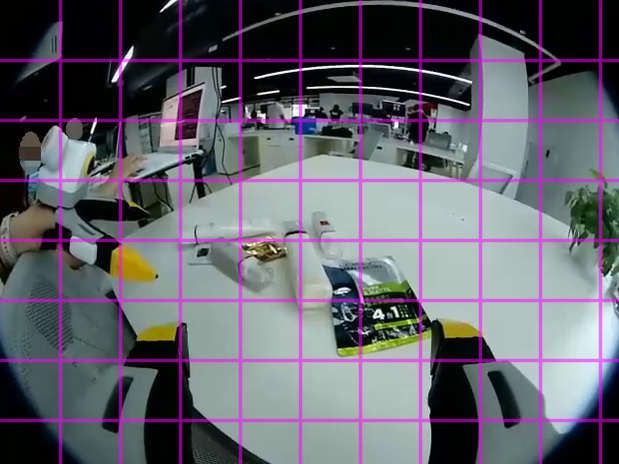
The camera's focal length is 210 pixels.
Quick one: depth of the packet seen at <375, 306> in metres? 0.238 metres
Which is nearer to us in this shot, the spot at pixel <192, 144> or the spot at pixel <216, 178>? the spot at pixel <192, 144>
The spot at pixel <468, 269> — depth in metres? 0.293 metres
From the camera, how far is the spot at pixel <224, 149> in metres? 3.248 metres
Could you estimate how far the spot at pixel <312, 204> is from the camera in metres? 0.531 metres
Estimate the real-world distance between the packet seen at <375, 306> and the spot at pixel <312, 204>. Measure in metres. 0.343 metres
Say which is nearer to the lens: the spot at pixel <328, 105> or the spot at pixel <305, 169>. the spot at pixel <305, 169>
